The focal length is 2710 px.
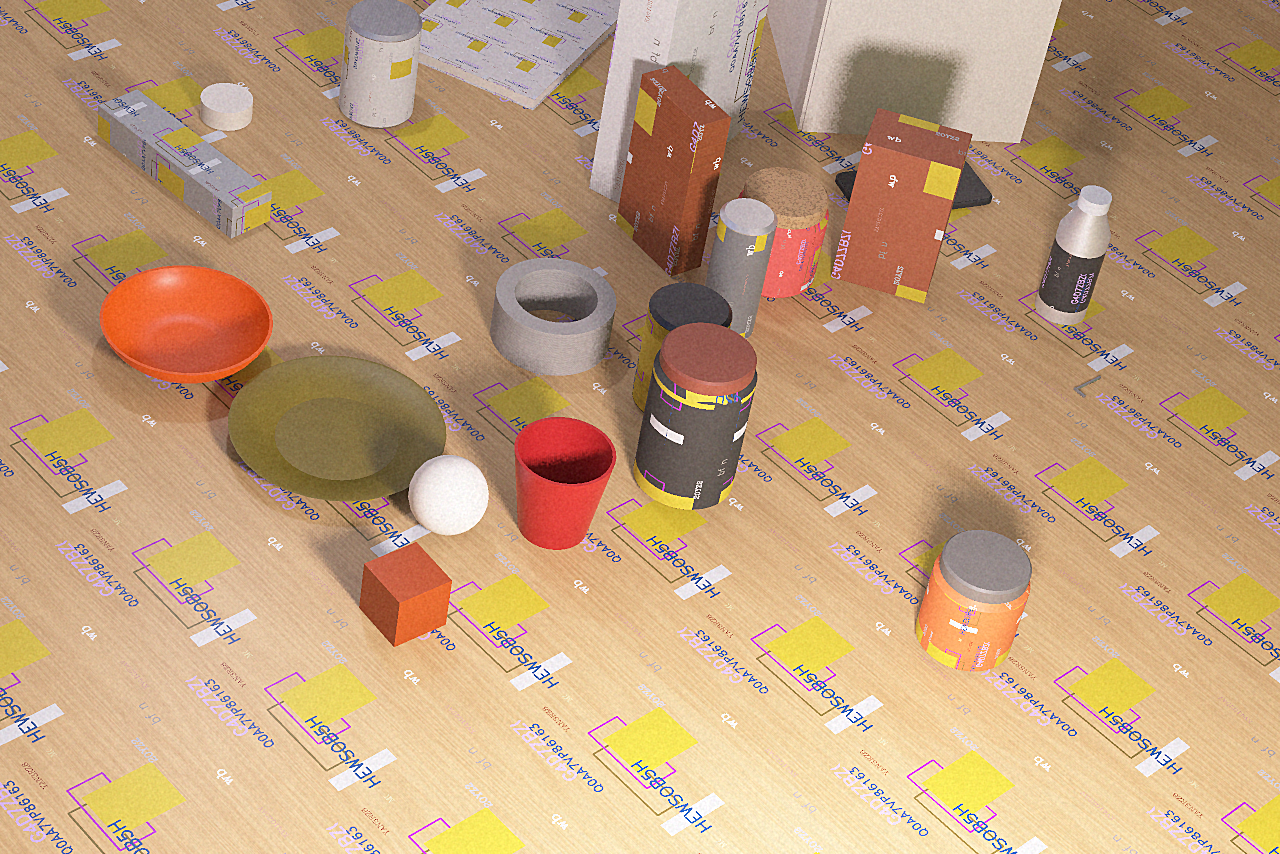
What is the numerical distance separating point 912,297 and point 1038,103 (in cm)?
40.2

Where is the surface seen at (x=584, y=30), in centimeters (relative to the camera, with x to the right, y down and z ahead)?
(-5.8, -41.6, 284.0)

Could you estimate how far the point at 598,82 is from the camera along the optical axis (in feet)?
9.170

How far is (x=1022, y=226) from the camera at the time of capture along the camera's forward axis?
8.909 feet

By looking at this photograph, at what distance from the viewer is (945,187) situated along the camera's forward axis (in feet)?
8.227

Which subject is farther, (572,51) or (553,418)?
(572,51)

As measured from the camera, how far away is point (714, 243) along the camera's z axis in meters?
2.455

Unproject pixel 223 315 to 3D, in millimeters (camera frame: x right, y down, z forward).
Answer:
(-371, -99, 2416)

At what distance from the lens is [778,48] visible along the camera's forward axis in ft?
9.456

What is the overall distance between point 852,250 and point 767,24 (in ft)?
1.448

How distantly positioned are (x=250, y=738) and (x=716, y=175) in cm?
74.6

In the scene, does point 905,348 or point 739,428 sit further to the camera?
point 905,348

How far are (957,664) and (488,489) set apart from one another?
0.424 metres

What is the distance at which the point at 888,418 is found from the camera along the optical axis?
8.074 ft

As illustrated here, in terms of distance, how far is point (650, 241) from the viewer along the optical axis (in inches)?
101.48

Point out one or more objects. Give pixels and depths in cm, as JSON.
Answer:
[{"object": "box", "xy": [672, 170], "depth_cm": 251.1}, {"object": "can", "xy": [380, 63], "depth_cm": 262.1}]

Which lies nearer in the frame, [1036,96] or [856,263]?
[856,263]

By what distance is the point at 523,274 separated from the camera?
2.462 metres
